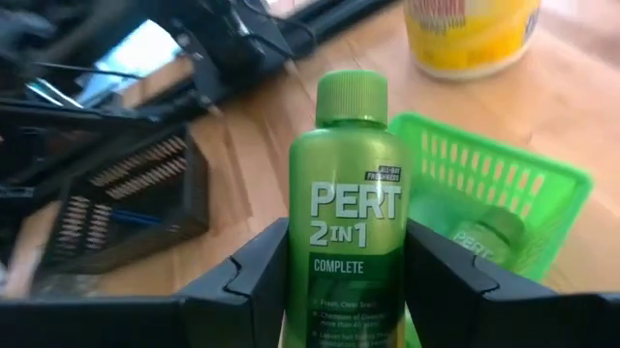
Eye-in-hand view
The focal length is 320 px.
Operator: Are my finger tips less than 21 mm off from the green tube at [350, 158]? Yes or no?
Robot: no
